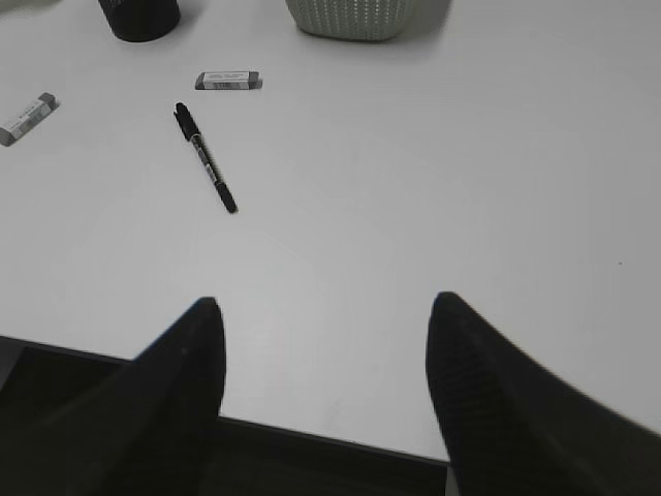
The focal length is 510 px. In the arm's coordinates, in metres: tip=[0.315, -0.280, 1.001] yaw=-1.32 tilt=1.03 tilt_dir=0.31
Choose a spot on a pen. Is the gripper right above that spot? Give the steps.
Pen: at (206, 158)
Going straight down, the gripper lands at: (357, 480)
Error right in the picture ≈ -0.118 m
Error up in the picture ≈ 0.253 m
Picture right, in the arm's axes = (cos(yaw), sin(yaw)) = (cos(-1.32), sin(-1.32)) = (0.248, -0.969)
Picture up, in the arm's axes = (-sin(yaw), cos(yaw)) = (0.969, 0.248)
Move = error right · picture right + error up · picture up = -0.118 · (0.248, -0.969) + 0.253 · (0.969, 0.248) = (0.216, 0.177) m
New position = tip + move = (0.315, -0.280) + (0.216, 0.177) = (0.531, -0.103) m
Length of the move = √(0.216² + 0.177²) = 0.279 m
Lined up (within 0.02 m)? 0.279 ≥ 0.02, so no
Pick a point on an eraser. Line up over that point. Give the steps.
Eraser: at (228, 79)
Going straight down, the gripper lands at: (357, 480)
Error right in the picture ≈ -0.108 m
Error up in the picture ≈ 0.353 m
Picture right, in the arm's axes = (cos(yaw), sin(yaw)) = (cos(-1.32), sin(-1.32)) = (0.248, -0.969)
Picture up, in the arm's axes = (-sin(yaw), cos(yaw)) = (0.969, 0.248)
Move = error right · picture right + error up · picture up = -0.108 · (0.248, -0.969) + 0.353 · (0.969, 0.248) = (0.315, 0.192) m
New position = tip + move = (0.315, -0.280) + (0.315, 0.192) = (0.630, -0.088) m
Length of the move = √(0.315² + 0.192²) = 0.369 m
Lined up before the move (within 0.02 m)? 0.369 ≥ 0.02, so no
